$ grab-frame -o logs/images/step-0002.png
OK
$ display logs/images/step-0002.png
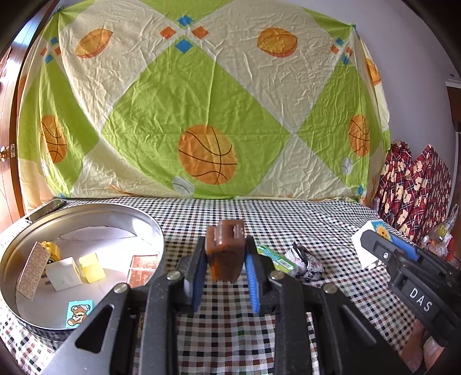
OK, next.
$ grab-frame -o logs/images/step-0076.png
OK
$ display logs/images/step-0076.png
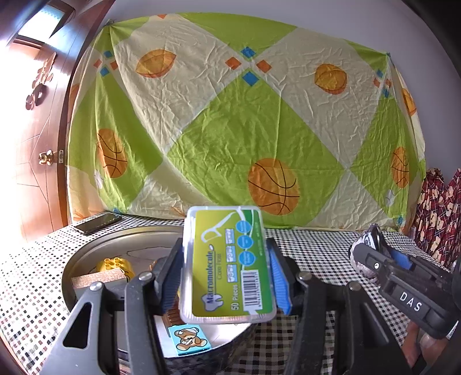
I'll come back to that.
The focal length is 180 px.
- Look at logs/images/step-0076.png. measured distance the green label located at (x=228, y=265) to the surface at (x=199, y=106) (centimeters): 45
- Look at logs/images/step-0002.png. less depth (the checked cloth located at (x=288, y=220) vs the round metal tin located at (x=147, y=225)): round metal tin
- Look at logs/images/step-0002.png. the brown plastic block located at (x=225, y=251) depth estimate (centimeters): 10
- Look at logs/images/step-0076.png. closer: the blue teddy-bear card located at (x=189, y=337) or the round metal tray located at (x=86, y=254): blue teddy-bear card
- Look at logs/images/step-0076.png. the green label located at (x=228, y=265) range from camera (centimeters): 9
